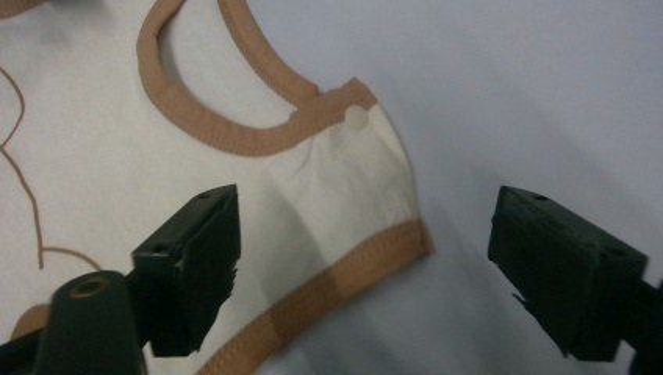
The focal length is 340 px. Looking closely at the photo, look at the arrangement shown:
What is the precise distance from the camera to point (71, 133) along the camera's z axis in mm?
136

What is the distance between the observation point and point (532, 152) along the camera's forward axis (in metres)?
0.120

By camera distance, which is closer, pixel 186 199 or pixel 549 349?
pixel 549 349

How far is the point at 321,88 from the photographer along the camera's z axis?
5.36 inches

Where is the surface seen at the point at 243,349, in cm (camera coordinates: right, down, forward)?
(-2.7, 4.9, 10.3)

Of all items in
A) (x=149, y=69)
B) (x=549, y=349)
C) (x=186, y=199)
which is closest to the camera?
(x=549, y=349)

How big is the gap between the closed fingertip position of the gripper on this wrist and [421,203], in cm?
2.3

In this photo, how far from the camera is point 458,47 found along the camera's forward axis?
0.138 m

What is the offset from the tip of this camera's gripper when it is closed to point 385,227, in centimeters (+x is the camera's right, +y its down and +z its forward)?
(1.0, 0.5, 0.2)

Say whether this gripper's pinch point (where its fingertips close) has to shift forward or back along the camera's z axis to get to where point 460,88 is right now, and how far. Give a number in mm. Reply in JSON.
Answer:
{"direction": "forward", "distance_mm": 19}

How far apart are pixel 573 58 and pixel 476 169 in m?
0.064

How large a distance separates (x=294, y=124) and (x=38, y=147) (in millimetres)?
104

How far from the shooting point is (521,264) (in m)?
0.079

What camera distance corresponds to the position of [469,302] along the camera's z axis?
0.344ft

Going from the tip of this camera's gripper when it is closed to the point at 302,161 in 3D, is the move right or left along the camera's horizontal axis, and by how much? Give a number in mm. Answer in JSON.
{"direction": "left", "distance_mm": 19}

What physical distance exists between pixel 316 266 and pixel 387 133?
0.054 meters

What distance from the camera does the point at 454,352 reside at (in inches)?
3.97

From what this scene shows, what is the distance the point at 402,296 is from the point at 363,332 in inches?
0.65

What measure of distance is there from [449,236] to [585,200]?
0.048m

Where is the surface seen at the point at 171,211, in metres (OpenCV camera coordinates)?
(-0.057, 0.008, 0.121)

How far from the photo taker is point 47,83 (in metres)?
0.146

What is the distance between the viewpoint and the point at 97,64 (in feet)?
0.485

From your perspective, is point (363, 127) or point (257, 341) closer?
point (257, 341)

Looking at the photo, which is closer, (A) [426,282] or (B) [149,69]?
(A) [426,282]

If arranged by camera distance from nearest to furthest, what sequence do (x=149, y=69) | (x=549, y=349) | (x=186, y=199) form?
(x=549, y=349), (x=186, y=199), (x=149, y=69)

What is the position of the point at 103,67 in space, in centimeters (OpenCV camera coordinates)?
(-9.9, -5.3, 14.7)

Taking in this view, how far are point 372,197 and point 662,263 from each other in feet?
0.302
